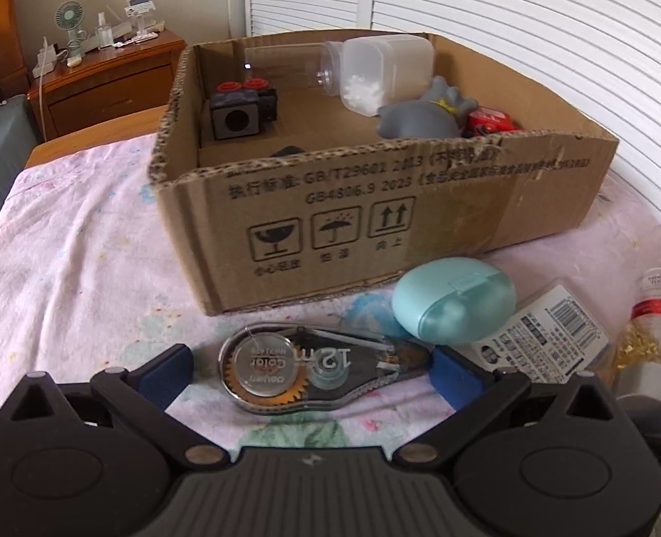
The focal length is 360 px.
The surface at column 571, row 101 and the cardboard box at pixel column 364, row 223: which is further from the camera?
The surface at column 571, row 101

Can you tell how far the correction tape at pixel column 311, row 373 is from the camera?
Roughly 14.0 cm

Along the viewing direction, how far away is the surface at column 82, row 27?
Roughly 81.6 cm

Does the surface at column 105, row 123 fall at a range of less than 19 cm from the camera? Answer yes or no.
No

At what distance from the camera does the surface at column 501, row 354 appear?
Roughly 14.5 cm

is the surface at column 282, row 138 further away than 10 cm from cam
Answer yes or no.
Yes

